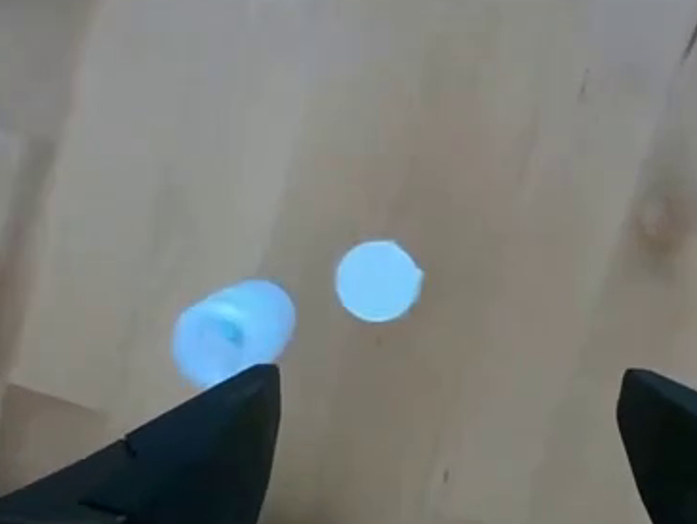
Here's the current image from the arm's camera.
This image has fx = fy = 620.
I need to line up with the white bottle at 231,338. How far sideways? No need to be exact. Answer: Probably 0.06 m to the left.
What is the projected distance from the fingertips to the white bottle at 231,338 along the approach direction? No need to be exact. Answer: I'd say 0.09 m.
